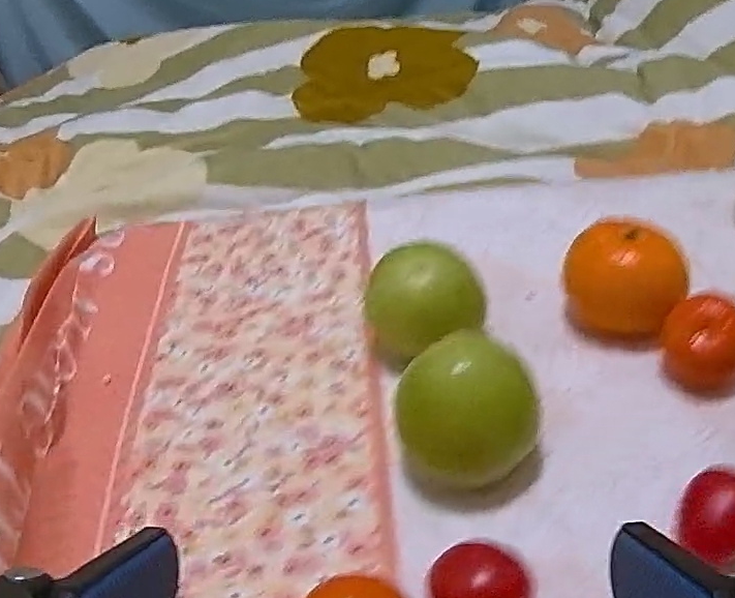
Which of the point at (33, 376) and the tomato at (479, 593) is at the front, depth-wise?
The tomato at (479, 593).
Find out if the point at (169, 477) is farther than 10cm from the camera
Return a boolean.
True
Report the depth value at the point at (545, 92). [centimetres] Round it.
94cm.
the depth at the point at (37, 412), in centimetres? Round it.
30cm.
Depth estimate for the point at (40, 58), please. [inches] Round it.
61in.
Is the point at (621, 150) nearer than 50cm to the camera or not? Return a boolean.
False
